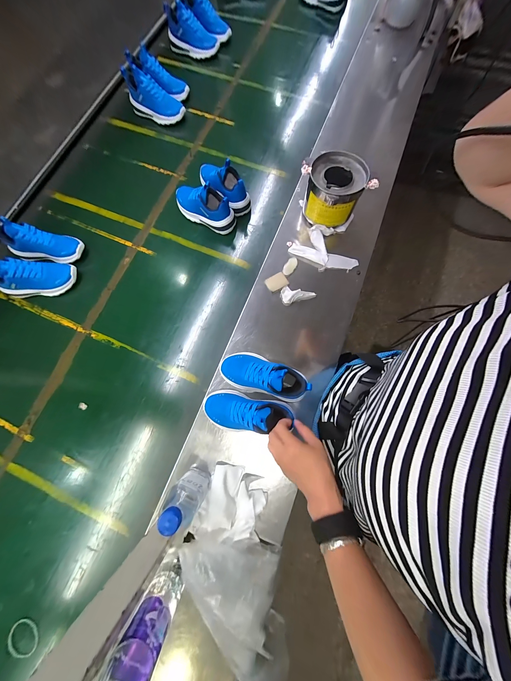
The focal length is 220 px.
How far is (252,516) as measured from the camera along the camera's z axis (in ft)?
1.463

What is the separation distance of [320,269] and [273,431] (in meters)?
0.440

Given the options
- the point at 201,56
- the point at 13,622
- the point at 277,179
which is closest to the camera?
the point at 13,622

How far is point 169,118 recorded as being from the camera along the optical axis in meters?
0.736

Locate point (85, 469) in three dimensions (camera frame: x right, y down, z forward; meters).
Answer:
(-0.389, 0.294, 0.505)

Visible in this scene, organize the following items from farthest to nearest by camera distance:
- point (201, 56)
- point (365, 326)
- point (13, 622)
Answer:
1. point (365, 326)
2. point (201, 56)
3. point (13, 622)

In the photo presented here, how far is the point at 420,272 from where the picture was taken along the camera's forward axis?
1.330 metres

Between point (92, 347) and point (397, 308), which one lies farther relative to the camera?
point (397, 308)

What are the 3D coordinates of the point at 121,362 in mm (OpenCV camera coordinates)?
(-343, 57, 566)

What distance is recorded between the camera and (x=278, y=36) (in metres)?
0.865

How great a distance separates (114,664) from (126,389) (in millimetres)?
425

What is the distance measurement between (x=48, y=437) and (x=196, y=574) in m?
0.449

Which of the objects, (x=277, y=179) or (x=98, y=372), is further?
(x=277, y=179)

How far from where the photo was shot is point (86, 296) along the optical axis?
0.634 m

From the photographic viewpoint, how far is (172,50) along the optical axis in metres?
0.834

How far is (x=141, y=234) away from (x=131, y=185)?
23.1 centimetres

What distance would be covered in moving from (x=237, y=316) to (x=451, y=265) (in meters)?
1.442

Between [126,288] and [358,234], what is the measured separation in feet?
2.188

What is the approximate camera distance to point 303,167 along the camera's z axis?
531 mm

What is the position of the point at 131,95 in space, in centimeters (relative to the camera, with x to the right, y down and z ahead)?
(-40.3, -79.6, 72.0)

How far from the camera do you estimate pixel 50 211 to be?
26.07 inches

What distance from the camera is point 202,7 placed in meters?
0.768

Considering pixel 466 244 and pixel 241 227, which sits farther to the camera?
pixel 466 244
